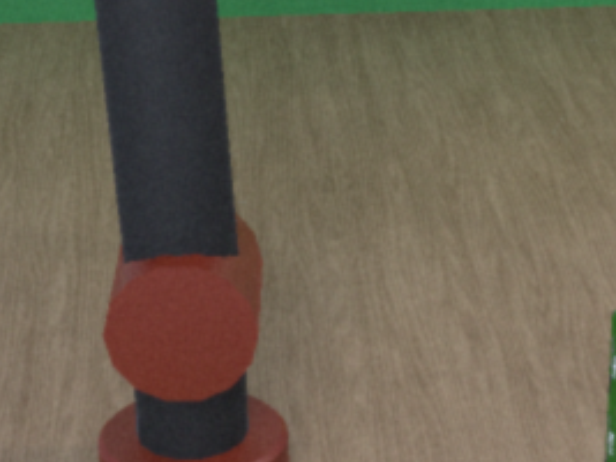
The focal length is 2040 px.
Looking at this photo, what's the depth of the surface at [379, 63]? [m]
About 2.06 metres.
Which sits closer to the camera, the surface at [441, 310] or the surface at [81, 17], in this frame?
The surface at [441, 310] is closer.
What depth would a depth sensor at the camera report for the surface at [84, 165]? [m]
1.83 metres, roughly.
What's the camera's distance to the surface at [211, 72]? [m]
I'd estimate 1.21 metres.
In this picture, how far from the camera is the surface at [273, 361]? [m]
That's 1.50 metres.
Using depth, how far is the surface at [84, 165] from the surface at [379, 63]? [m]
It comes to 0.37 metres.
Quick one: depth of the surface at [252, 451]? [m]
Approximately 1.32 metres.
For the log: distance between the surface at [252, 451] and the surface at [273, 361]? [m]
Estimated: 0.19 metres.
